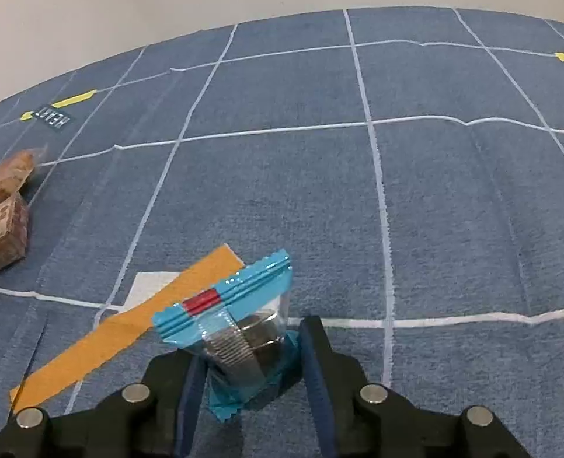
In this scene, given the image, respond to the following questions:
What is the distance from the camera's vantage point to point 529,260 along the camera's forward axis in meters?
0.127

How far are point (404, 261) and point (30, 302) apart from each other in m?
0.195

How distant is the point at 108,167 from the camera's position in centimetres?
23.2

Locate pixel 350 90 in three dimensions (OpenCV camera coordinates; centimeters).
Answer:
(4.8, -9.5, 23.2)

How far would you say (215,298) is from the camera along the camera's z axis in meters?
0.096

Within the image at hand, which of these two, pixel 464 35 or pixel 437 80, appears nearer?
pixel 437 80

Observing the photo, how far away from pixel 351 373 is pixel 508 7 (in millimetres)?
445

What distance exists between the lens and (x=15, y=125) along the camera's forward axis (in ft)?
1.191

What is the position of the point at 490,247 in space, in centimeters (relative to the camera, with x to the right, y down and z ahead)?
(9.0, 0.8, 13.6)

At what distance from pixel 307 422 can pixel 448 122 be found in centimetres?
17.9

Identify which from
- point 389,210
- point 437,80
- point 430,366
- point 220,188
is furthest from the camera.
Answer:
point 437,80

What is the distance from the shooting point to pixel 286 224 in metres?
0.166

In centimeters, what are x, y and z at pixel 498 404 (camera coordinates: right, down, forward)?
(7.6, 5.9, 9.6)

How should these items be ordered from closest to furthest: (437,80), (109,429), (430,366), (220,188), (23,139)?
(109,429) → (430,366) → (220,188) → (437,80) → (23,139)

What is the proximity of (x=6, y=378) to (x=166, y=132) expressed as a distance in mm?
195

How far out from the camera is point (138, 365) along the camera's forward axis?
13.2 cm

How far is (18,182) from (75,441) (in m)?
0.242

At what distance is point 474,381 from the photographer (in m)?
0.104

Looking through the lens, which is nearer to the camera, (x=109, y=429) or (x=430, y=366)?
(x=109, y=429)

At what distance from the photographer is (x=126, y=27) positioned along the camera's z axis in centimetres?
38.7

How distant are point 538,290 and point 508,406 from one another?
50 millimetres

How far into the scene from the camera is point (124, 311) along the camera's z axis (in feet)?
0.492

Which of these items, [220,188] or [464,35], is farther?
[464,35]
